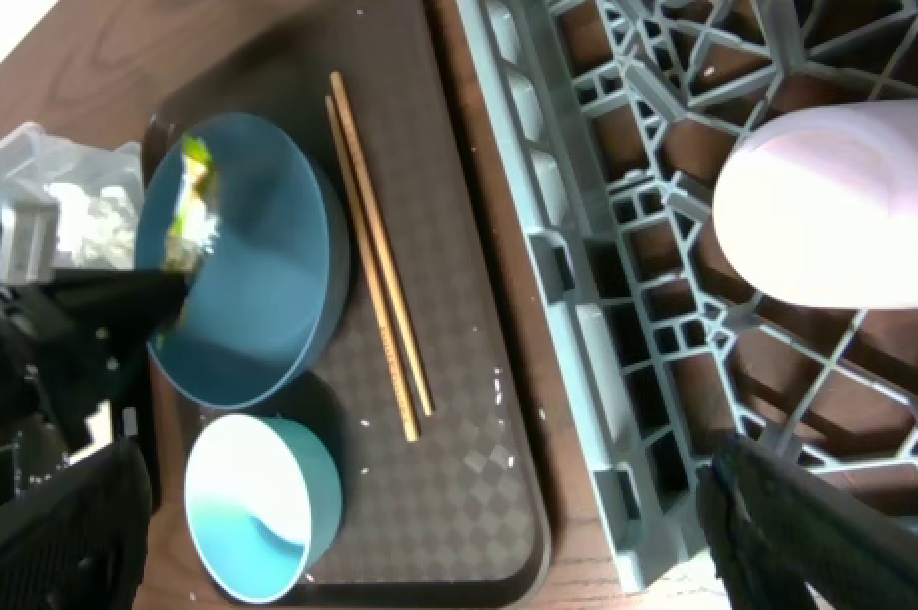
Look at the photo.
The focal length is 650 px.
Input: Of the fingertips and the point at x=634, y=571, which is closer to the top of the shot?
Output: the fingertips
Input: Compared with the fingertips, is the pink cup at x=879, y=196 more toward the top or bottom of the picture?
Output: top
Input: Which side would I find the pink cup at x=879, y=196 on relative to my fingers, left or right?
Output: right
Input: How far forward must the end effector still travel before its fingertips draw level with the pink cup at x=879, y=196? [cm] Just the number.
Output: 8.7
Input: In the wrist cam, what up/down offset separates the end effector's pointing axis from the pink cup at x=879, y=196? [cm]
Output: 1.6 up
